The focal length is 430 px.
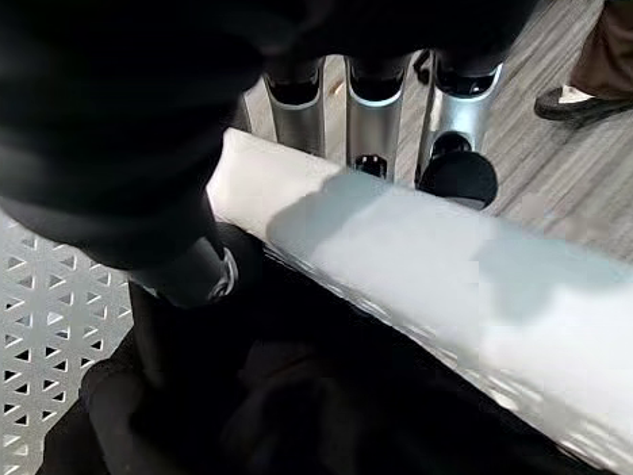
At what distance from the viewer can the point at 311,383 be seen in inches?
4.39

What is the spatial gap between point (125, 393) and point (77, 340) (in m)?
0.105

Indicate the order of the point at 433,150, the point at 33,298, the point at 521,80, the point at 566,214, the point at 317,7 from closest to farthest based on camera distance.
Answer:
the point at 317,7, the point at 433,150, the point at 33,298, the point at 566,214, the point at 521,80

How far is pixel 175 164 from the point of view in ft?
0.223

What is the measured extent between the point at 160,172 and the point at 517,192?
1.220 m

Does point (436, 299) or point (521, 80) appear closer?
point (436, 299)

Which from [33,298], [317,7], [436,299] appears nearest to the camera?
[317,7]

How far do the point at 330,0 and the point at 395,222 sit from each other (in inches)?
1.84

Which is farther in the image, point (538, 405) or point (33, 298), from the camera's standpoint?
point (33, 298)

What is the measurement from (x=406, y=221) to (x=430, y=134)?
4.0 cm

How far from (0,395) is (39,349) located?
0.083 ft

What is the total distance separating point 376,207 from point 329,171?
20mm

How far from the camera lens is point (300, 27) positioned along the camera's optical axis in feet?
0.225

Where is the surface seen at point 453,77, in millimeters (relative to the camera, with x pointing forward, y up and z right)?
(109, 39, 34)

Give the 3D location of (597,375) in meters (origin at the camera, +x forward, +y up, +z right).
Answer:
(0.068, -0.023, 0.047)

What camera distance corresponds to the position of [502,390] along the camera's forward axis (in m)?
0.078

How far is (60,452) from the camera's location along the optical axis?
13.6 centimetres

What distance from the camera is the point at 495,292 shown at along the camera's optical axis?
0.081m

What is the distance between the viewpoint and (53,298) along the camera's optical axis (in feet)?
0.616

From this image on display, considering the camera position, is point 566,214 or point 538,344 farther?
point 566,214

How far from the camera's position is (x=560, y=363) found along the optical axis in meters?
0.072

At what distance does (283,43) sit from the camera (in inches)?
2.70

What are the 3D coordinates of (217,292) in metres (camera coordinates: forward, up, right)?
(0.100, -0.013, -0.023)
